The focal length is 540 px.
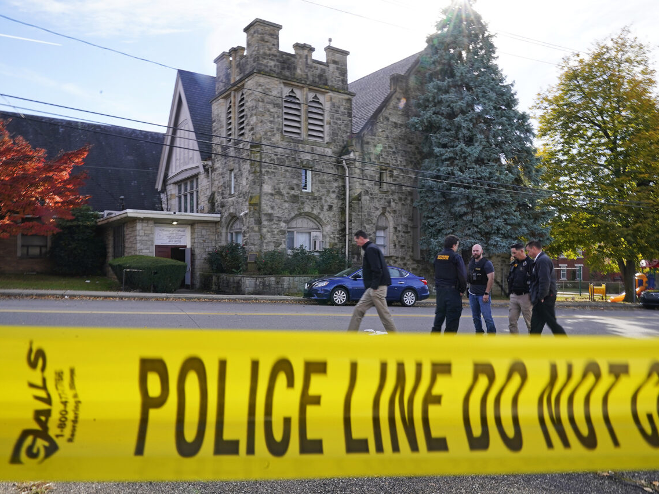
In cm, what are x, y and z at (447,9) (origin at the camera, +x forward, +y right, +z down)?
(2682, 590, -1192)

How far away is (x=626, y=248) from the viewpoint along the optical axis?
90.3ft

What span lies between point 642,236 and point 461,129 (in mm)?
10969

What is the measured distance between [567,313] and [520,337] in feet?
58.8

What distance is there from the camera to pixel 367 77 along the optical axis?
110 ft

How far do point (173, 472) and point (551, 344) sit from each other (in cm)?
246

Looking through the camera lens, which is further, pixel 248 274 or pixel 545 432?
pixel 248 274

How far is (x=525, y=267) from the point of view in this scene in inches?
353

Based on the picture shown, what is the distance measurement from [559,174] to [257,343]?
29096mm

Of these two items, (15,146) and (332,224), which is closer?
(15,146)

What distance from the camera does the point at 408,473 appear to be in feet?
10.3

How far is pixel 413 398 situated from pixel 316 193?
2168 cm

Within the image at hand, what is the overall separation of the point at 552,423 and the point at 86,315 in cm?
1117

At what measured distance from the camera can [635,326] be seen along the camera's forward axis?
1543 cm

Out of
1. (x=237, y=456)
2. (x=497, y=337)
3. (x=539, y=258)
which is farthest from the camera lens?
(x=539, y=258)

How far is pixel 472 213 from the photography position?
25.4 m

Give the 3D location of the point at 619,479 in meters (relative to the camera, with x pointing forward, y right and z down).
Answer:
(3.93, 2.14, 1.71)

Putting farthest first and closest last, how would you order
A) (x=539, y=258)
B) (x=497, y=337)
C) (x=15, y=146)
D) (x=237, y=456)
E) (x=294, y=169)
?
(x=294, y=169) → (x=15, y=146) → (x=539, y=258) → (x=497, y=337) → (x=237, y=456)

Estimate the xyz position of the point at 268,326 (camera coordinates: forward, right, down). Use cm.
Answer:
(1150, -130, 172)

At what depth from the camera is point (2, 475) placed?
2817 mm

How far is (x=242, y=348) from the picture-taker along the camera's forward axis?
3120 mm

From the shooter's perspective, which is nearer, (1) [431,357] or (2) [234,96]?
(1) [431,357]

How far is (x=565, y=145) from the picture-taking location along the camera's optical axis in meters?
29.3
